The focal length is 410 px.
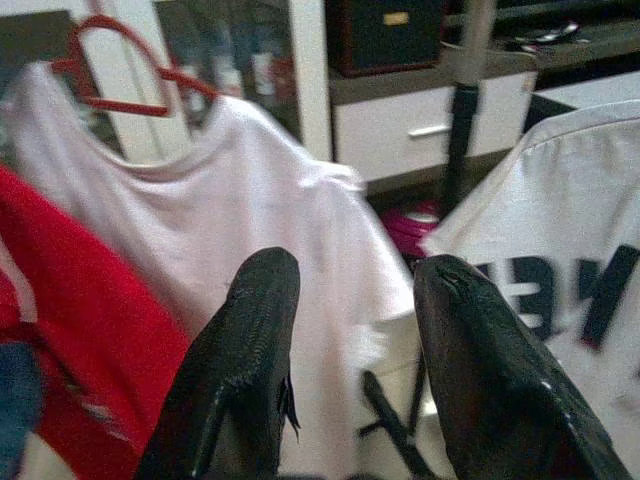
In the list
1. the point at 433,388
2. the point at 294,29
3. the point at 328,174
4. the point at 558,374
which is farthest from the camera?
the point at 294,29

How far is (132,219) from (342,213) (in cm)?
18.5

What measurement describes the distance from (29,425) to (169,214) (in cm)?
18.4

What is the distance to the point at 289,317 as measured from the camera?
82 mm

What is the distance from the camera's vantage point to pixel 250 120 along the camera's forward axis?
0.873 ft

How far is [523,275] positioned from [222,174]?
263 millimetres

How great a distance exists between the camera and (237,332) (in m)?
0.067

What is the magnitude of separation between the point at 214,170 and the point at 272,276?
23.1 centimetres

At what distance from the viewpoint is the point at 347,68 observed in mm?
950

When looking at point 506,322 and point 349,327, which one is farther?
point 349,327

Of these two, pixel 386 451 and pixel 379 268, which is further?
pixel 386 451

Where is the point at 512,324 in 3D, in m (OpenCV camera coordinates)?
(0.031, 0.014, 0.067)

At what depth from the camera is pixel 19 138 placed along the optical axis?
33.0 cm

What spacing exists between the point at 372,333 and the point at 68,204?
0.936 ft

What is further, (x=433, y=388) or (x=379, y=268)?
(x=379, y=268)

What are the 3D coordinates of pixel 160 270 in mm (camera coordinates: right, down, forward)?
(-151, 29, 371)

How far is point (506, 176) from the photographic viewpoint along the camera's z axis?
34.0 cm

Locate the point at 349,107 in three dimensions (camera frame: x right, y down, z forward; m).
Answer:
(0.059, -0.315, 0.969)

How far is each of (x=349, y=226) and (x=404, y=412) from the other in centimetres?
81.4

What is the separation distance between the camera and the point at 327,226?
0.297 metres

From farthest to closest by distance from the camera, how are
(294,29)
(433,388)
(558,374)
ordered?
(294,29), (433,388), (558,374)

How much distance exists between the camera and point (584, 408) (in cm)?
6.0

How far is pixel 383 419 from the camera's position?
35.12 inches
